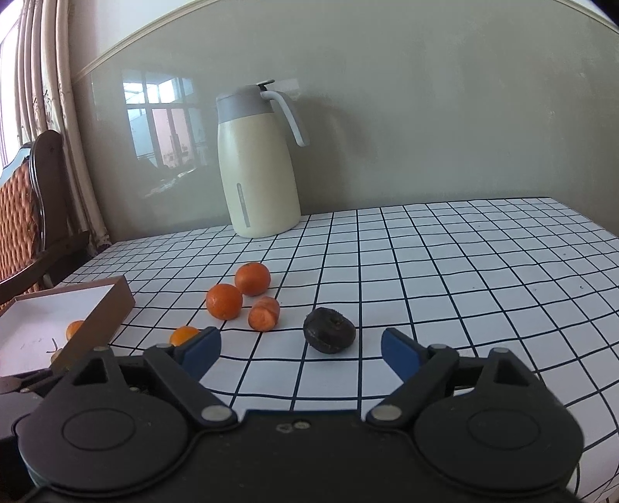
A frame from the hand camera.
Query: If I'm looking through this camera, how far away is the cream thermal jug? (Unit: mm) Answer in JSON.
Result: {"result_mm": 459}
Query: How wide is the dark brown fruit from the gripper's point of view? (Unit: mm) Answer in JSON.
Result: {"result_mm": 42}
Query: Depth reading at the dark brown fruit? (Unit: mm) Answer in JSON.
Result: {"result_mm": 222}
